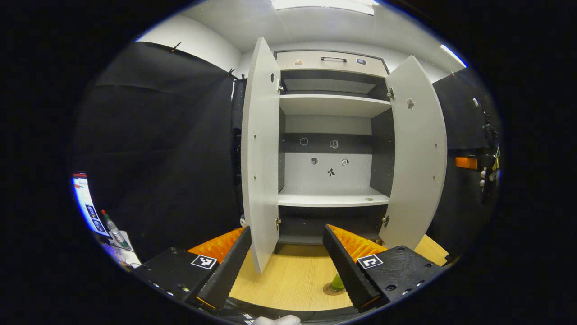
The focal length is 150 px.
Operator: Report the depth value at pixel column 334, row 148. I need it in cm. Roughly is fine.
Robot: About 72 cm.
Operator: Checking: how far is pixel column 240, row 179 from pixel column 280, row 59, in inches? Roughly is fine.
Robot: About 41 in.
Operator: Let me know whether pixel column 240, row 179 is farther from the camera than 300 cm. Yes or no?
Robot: No.
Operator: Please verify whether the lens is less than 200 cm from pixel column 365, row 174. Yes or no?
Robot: Yes.
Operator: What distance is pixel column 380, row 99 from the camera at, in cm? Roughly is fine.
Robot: About 50 cm.
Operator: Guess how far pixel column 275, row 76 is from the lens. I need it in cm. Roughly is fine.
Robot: About 40 cm.
